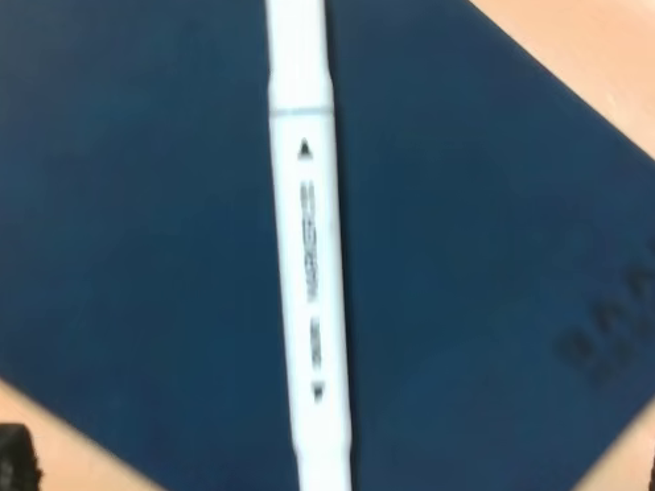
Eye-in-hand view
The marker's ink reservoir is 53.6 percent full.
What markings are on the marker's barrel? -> It has dark printed lettering with a small black triangle at each end.
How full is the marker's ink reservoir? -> 53.6 percent
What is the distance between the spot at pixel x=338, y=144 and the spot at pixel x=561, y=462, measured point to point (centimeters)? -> roughly 10.7 cm
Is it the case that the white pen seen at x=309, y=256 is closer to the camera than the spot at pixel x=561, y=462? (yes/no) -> yes
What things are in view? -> A white marker, a dark blue notebook, a pale tabletop and dark gripper tips
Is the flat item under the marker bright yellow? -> No, it's dark blue.
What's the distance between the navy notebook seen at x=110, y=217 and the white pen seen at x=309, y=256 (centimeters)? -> roughly 5.3 cm
